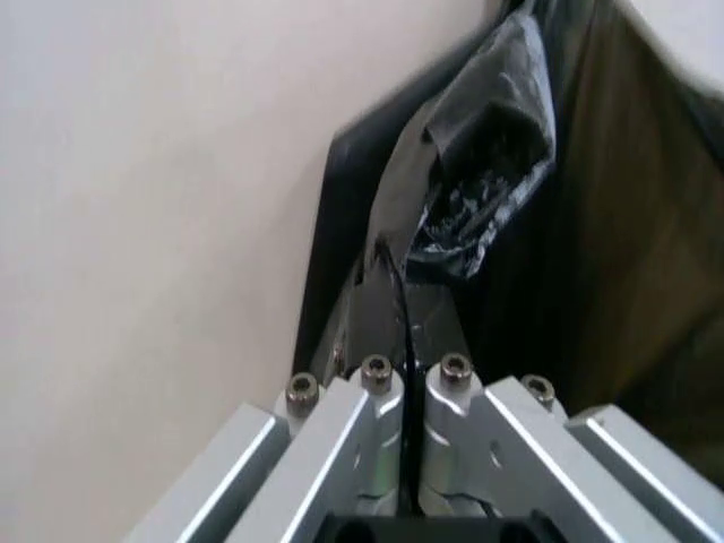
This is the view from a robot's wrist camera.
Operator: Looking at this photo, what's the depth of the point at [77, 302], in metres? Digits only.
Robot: 0.31
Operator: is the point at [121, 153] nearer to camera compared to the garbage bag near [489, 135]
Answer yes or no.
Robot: No
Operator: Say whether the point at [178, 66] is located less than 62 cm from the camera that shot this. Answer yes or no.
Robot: Yes
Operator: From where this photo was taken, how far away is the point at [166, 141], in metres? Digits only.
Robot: 0.28
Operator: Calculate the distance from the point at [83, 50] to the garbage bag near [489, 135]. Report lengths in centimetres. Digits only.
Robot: 28
